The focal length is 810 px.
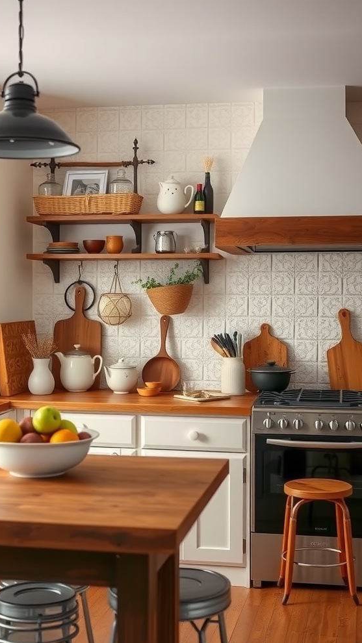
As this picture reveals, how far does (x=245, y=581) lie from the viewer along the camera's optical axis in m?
4.14

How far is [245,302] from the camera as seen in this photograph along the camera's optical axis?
186 inches

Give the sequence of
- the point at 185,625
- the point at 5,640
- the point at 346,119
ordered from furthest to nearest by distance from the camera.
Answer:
the point at 346,119
the point at 185,625
the point at 5,640

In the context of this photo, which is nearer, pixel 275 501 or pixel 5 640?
pixel 5 640

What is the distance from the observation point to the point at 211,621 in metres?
2.43

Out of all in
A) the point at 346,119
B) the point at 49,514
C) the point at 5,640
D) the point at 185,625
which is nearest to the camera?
the point at 49,514

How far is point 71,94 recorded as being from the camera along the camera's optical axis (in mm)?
4548

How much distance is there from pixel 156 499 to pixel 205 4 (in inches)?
77.9

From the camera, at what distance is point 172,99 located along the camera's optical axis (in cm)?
467

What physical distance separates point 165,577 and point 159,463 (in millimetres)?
466

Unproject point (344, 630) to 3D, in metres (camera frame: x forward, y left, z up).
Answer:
(3.55, -0.72, -1.35)

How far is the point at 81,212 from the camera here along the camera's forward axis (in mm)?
4645

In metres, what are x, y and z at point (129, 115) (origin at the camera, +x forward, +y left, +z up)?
(4.83, 0.31, 1.23)

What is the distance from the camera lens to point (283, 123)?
4.36m

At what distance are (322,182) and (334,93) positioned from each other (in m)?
0.52

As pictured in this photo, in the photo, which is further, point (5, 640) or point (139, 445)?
point (139, 445)

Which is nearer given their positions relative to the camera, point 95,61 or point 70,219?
point 95,61

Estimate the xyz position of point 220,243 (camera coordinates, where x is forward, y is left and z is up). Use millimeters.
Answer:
(4175, -205, 401)

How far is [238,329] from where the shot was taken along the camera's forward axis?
4.75 metres

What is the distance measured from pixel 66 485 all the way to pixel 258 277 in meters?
2.63

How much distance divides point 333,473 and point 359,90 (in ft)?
6.83

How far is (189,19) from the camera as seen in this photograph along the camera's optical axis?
3.32 meters

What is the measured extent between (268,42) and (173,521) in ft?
8.06
